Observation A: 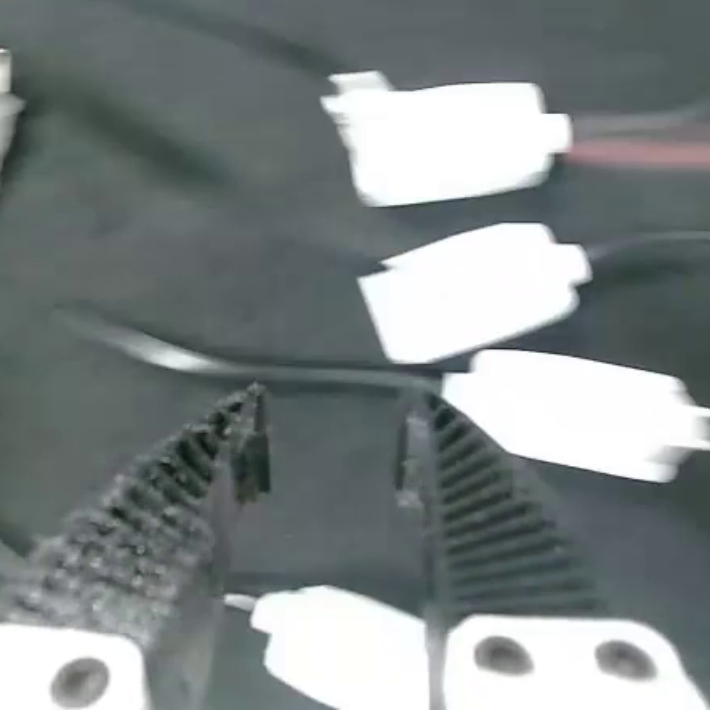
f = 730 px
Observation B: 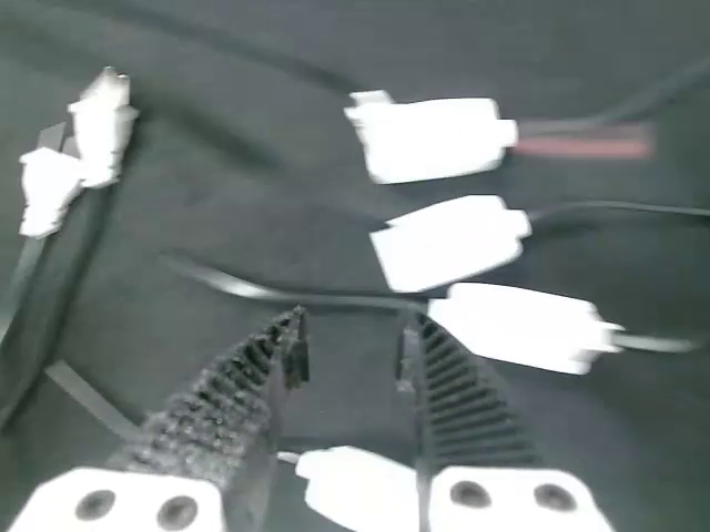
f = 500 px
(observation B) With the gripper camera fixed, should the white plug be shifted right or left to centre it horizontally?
Left.
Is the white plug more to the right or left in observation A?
Right.
